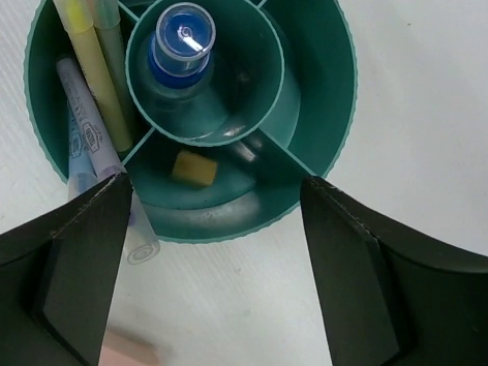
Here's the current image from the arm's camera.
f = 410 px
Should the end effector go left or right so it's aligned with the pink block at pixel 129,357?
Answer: left
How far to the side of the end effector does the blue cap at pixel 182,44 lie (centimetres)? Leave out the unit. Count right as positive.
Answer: -1.1
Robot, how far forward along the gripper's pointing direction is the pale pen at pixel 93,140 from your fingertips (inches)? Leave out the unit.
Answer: 1.1
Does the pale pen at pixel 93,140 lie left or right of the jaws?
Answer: left
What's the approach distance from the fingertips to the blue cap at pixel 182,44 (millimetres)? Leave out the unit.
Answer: 29
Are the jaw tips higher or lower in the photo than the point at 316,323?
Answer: higher
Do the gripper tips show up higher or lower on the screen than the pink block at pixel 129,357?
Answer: higher
